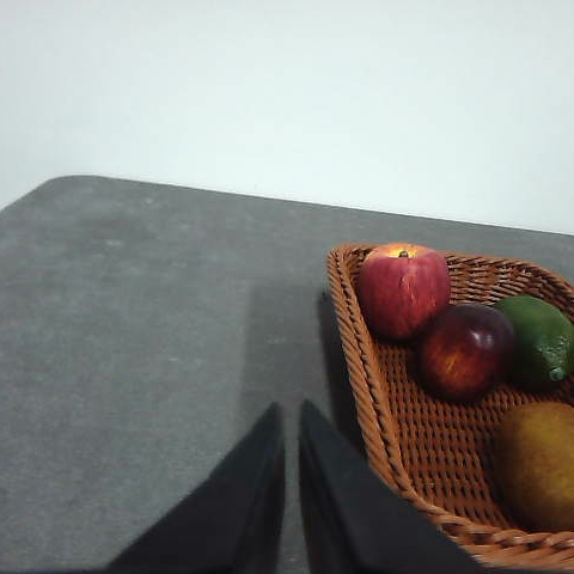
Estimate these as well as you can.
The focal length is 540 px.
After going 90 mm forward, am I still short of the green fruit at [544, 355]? Yes.
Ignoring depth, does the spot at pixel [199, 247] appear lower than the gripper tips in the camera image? No.
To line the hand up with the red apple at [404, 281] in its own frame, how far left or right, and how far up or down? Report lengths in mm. Move 78 mm right and 58 mm down.
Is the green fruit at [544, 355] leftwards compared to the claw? No.
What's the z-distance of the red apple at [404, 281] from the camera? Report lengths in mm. Close to 380 mm.
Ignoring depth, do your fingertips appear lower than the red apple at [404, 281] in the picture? Yes.
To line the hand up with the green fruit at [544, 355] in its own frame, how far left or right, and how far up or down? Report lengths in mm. Go 164 mm right and 96 mm down.
